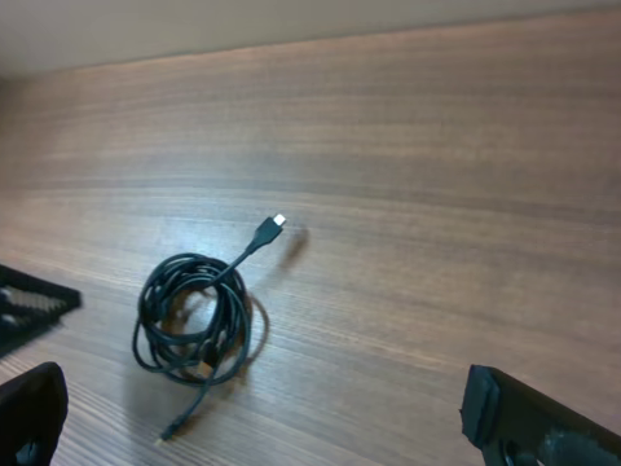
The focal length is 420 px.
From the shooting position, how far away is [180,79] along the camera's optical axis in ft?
2.074

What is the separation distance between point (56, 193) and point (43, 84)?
305 mm

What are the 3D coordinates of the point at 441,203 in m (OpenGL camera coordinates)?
(0.125, 0.028, -0.418)

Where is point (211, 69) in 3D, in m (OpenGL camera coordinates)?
(-0.149, 0.246, -0.618)

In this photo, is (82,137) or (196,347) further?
(82,137)

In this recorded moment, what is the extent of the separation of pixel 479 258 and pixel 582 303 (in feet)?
0.268

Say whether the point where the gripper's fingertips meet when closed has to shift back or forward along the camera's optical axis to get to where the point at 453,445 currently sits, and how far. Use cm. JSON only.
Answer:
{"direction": "forward", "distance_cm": 24.0}

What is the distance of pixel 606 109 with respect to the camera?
0.405 m

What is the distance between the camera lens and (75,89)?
0.726 m

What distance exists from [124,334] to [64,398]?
1.388 feet

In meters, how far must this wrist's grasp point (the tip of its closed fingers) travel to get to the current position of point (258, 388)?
0.328

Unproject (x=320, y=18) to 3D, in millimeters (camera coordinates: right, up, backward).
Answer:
(12, 276, -540)

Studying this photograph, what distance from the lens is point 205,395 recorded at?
0.413 metres

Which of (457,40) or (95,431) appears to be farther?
(457,40)

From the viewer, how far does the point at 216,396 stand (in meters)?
0.408

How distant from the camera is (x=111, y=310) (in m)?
0.494

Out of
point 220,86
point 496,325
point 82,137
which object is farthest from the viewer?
point 82,137

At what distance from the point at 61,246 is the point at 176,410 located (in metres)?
0.314

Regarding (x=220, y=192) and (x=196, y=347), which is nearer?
(x=196, y=347)

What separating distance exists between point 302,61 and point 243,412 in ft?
1.427

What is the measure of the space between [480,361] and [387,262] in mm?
115

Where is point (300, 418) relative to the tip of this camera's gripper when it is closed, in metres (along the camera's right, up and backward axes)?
(0.000, -0.132, -0.282)

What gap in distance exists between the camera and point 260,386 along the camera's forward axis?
1.311ft

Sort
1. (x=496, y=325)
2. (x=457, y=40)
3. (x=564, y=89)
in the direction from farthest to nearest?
(x=457, y=40) → (x=564, y=89) → (x=496, y=325)

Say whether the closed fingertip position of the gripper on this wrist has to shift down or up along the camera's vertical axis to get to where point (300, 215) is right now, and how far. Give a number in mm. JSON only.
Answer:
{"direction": "up", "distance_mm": 54}

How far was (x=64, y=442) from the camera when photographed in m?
0.441

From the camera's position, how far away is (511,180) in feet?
1.333
